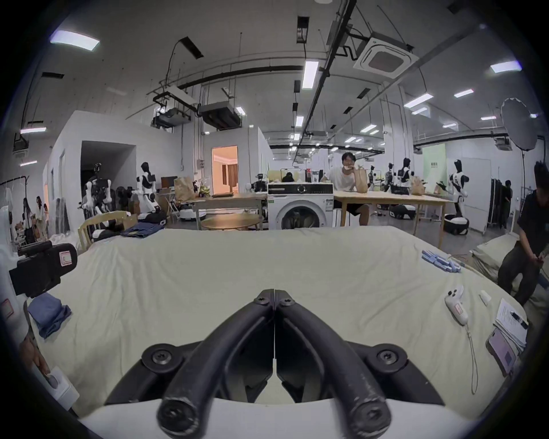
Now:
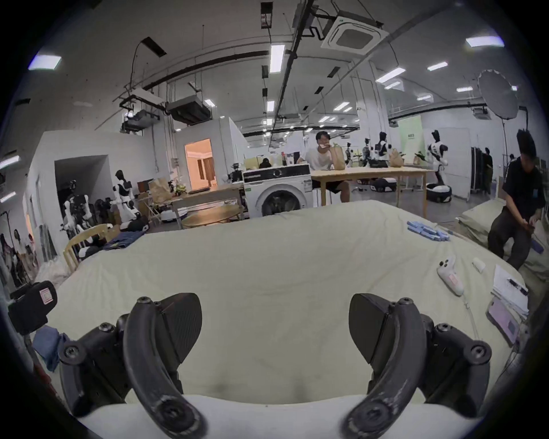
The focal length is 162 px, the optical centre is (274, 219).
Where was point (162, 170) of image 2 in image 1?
[187, 170]
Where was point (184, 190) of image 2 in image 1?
[208, 192]
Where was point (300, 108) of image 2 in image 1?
[327, 126]
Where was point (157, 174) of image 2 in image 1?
[182, 173]
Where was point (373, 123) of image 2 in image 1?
[398, 148]
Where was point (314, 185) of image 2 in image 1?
[335, 205]
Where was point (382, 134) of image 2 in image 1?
[406, 160]
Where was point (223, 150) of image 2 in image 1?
[249, 159]
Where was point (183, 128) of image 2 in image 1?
[212, 132]
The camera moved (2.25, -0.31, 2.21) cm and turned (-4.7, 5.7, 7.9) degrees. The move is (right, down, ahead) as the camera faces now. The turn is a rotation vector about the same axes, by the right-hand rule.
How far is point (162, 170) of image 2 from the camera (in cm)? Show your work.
Match in image 1: (187, 170)
Lens distortion: too large to triangulate
Depth ≈ 488.3 cm
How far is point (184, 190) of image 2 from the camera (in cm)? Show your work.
Match in image 1: (208, 192)
Lens distortion: too large to triangulate
Depth ≈ 168.1 cm
